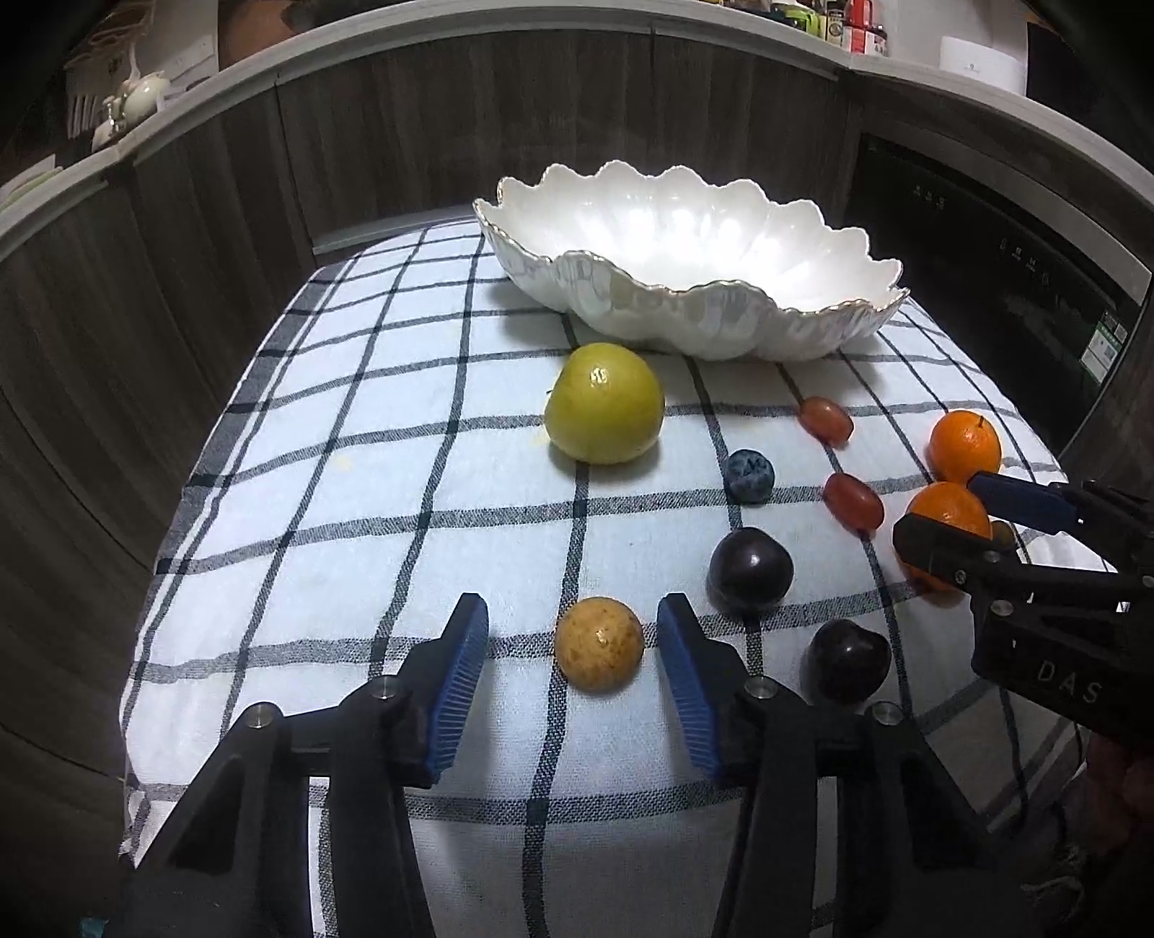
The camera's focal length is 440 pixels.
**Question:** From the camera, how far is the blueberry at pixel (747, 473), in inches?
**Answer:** roughly 6.5 in

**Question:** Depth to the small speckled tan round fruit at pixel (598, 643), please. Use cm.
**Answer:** roughly 11.4 cm

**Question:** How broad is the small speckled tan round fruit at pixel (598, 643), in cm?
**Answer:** roughly 2.5 cm

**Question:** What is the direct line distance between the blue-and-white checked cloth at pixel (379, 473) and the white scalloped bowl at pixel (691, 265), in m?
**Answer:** roughly 0.285 m

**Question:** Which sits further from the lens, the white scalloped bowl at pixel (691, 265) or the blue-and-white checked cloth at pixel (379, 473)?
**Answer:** the white scalloped bowl

